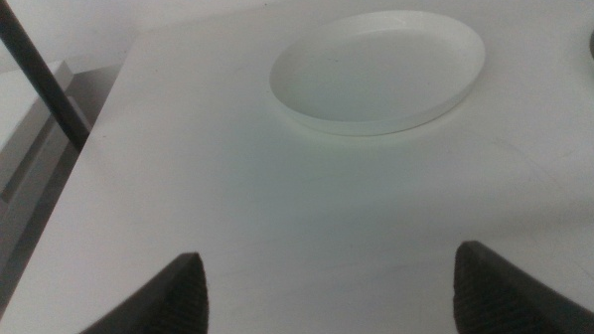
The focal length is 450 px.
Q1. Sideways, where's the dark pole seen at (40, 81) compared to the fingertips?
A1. left by 0.238 metres

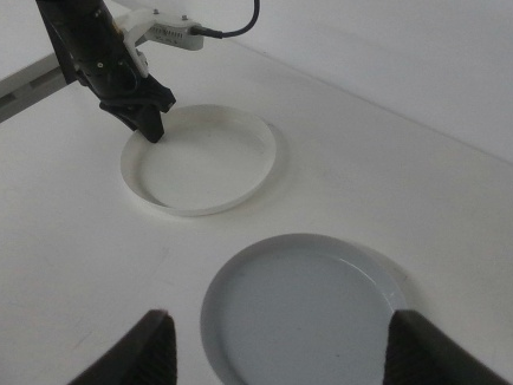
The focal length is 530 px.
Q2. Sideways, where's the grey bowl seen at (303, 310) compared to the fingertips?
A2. right by 0.037 metres

